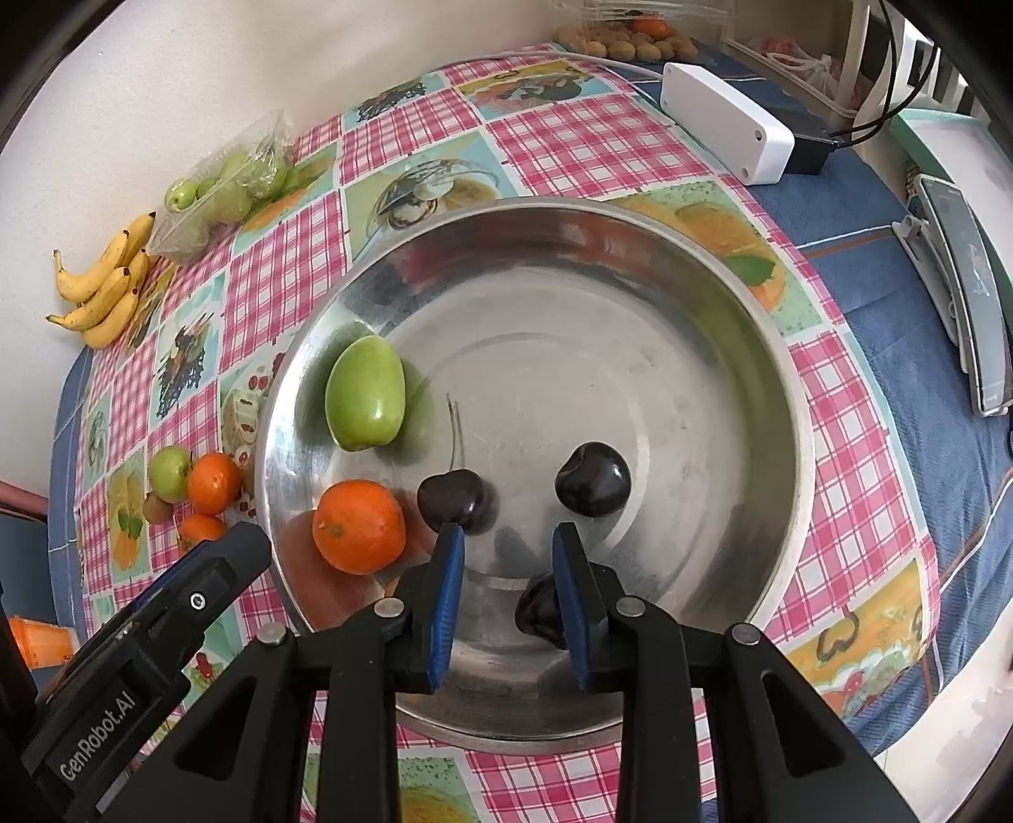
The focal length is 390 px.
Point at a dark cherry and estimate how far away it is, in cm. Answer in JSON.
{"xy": [592, 481], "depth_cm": 13.4}
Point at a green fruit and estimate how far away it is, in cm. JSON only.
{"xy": [364, 398], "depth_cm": 15.3}
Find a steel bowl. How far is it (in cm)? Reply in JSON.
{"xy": [564, 324], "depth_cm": 17.4}
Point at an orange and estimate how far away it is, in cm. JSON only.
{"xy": [356, 518], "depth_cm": 13.9}
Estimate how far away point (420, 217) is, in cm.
21.6
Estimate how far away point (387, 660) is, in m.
0.065
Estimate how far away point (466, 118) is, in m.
0.237
